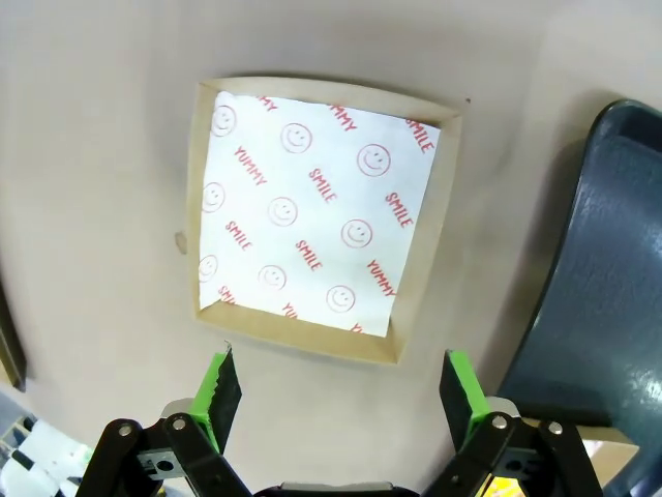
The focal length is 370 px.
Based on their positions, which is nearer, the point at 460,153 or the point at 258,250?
the point at 460,153

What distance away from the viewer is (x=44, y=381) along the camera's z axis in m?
0.36

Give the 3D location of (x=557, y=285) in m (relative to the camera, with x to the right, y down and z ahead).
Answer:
(0.138, 0.016, 0.202)

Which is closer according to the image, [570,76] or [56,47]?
[570,76]

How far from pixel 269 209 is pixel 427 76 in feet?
0.38

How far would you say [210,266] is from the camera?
221mm

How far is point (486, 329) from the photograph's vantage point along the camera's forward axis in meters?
0.23

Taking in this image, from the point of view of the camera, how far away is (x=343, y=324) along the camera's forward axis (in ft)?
0.76

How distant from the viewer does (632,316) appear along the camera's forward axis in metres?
0.20

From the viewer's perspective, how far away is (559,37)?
154 millimetres

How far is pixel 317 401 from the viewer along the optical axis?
0.28m

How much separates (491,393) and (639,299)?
0.13 meters

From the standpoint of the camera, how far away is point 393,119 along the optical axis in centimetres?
18.4

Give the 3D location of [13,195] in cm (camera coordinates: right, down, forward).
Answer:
(-29.6, -5.9, 25.6)

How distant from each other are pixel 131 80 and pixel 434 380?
0.959 feet

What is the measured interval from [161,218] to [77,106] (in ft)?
0.37

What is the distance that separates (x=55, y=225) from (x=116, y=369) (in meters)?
0.15

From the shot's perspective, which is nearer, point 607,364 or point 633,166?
point 633,166

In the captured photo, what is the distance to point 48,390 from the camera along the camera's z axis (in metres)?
0.37

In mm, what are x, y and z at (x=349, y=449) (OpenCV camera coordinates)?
(15, 164, 295)

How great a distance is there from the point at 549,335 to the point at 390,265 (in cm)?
11.9
